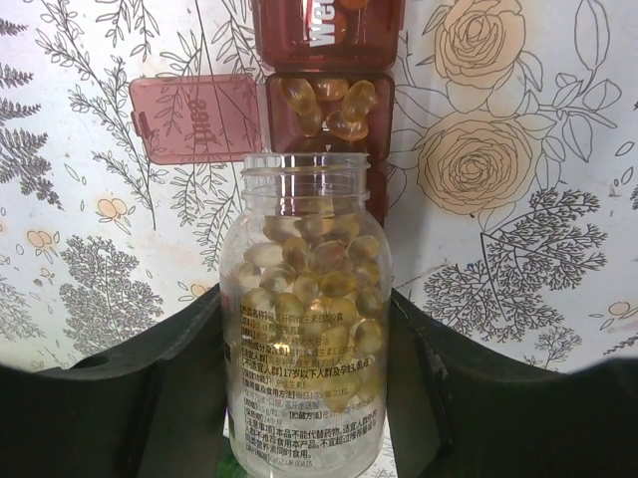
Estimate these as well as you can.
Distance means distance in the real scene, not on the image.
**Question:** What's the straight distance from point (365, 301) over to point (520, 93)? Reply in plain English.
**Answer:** 0.08 m

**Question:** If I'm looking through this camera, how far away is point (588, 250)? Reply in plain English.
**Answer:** I'd say 0.15 m.

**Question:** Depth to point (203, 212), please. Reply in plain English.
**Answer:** It's roughly 0.18 m from the lens.

